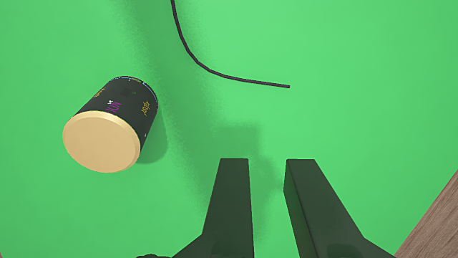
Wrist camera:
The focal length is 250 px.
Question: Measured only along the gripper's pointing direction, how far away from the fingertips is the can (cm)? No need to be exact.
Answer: Around 14 cm.

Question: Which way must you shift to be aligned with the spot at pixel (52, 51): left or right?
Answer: Left.

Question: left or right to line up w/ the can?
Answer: Left.

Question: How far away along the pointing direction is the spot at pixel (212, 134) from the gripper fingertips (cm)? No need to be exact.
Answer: Around 27 cm.

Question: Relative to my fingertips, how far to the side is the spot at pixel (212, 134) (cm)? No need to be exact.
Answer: 5 cm left.

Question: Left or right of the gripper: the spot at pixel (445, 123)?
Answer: Right.

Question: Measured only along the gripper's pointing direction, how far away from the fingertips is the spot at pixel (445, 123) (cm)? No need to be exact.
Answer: Around 30 cm.

